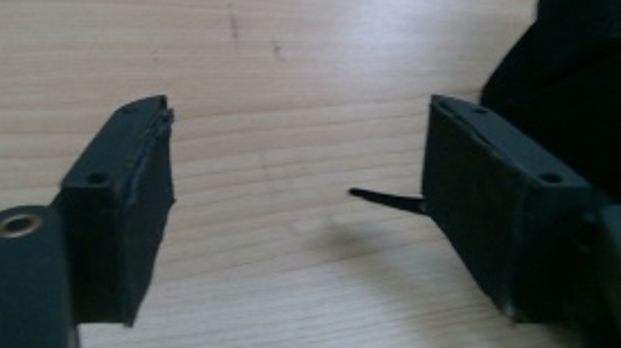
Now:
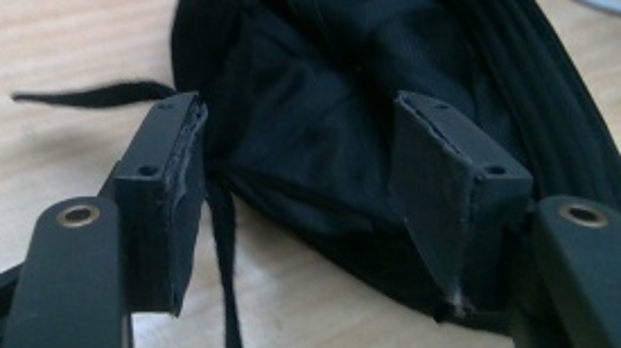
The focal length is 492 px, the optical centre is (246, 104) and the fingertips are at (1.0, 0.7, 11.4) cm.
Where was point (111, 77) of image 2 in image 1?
[394, 174]
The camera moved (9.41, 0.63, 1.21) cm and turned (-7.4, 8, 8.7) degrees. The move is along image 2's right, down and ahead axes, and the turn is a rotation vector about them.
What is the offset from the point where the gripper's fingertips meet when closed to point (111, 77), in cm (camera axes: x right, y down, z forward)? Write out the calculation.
In image 1: (394, 174)
Lens distortion: small
Without the rotation = (394, 174) rotated by (7.4, -8, -8.7) degrees = (325, 92)
Disparity in x = 325 - 111 = 214 px
Pixels from centre = 325 - 246 = 79 px
Depth = (focal length × move right - pixels from centre × move ahead) / disparity = (492 × 9.41 - 79 × 1.21) / 214 = (4629.72 - 95.59) / 214 = 4534.13 / 214 = 21.2 cm
Right of the camera = (x - centre x) × depth / focal length = (111 - 246) × 21.2 / 492 = -5.8 cm
Down from the camera = (y - centre y) × depth / focal length = (77 - 104) × 21.2 / 492 = -1.2 cm
Offset = (right, down, depth) - fingertips = (-5.8, -1.2, 21.2) - (1.0, 0.7, 11.4) = (-6.8, -1.9, 9.8) cm
Between the fingers? no
